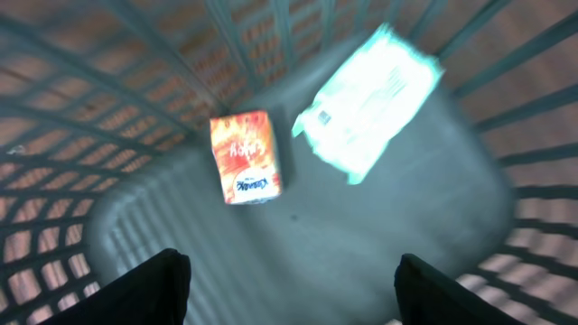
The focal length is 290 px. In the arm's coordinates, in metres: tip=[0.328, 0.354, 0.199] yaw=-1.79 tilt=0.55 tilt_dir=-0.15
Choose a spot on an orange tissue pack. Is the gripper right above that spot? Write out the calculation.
Orange tissue pack: at (241, 132)
Where the gripper would land: (296, 217)
Offset right in the picture ≈ -0.047 m
Offset up in the picture ≈ 0.074 m
Picture right, in the arm's axes = (cos(yaw), sin(yaw)) = (cos(-1.79), sin(-1.79)) = (-0.217, -0.976)
Picture up, in the arm's axes = (-sin(yaw), cos(yaw)) = (0.976, -0.217)
Move = offset right * picture right + offset up * picture up = -0.047 * (-0.217, -0.976) + 0.074 * (0.976, -0.217) = (0.082, 0.030) m
Goal = tip + move = (0.328, 0.354) + (0.082, 0.030) = (0.410, 0.384) m
Length of the move = sqrt(0.082^2 + 0.030^2) = 0.087 m
Lined up (within 0.02 m)? 0.087 >= 0.02, so no
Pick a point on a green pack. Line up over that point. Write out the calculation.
Green pack: at (368, 102)
Where the gripper would land: (296, 217)
Offset right in the picture ≈ 0.062 m
Offset up in the picture ≈ 0.101 m
Picture right, in the arm's axes = (cos(yaw), sin(yaw)) = (cos(-1.79), sin(-1.79)) = (-0.217, -0.976)
Picture up, in the arm's axes = (-sin(yaw), cos(yaw)) = (0.976, -0.217)
Move = offset right * picture right + offset up * picture up = 0.062 * (-0.217, -0.976) + 0.101 * (0.976, -0.217) = (0.085, -0.082) m
Goal = tip + move = (0.328, 0.354) + (0.085, -0.082) = (0.413, 0.272) m
Length of the move = sqrt(0.085^2 + (-0.082)^2) = 0.118 m
Lined up before the move (within 0.02 m)? 0.118 >= 0.02, so no
